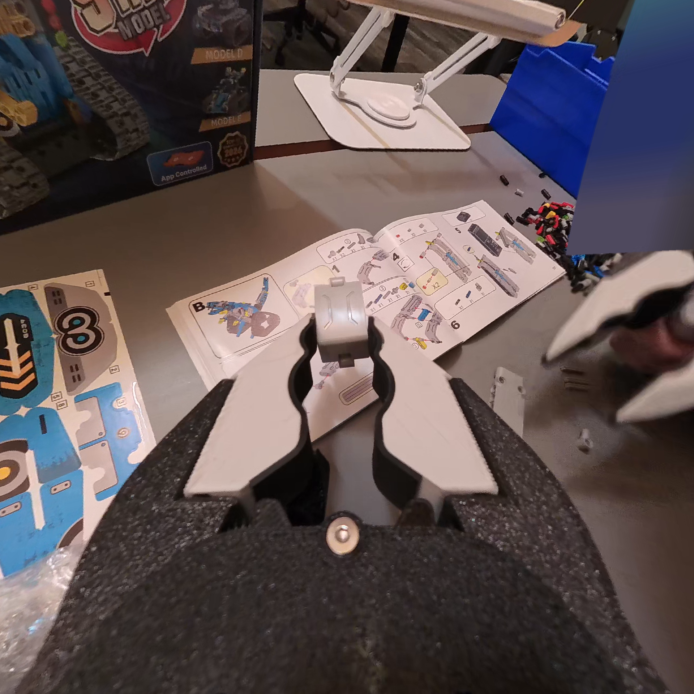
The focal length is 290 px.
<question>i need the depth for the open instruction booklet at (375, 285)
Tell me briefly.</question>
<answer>0.221 meters.</answer>
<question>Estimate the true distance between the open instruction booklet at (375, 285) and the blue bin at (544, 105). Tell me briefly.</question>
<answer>Somewhere around 0.429 meters.</answer>
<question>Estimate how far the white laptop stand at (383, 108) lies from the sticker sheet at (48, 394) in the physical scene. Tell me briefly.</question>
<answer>Best guess: 0.465 meters.</answer>
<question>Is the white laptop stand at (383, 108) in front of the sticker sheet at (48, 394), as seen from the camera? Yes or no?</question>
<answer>No</answer>
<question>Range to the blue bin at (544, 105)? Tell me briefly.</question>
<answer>Its depth is about 0.407 meters.</answer>
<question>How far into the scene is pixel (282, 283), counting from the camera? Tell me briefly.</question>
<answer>Close to 0.215 meters.</answer>
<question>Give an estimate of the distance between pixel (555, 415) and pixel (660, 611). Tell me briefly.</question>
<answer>roughly 0.122 meters</answer>
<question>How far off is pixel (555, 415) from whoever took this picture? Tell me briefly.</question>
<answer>Roughly 0.229 meters.</answer>
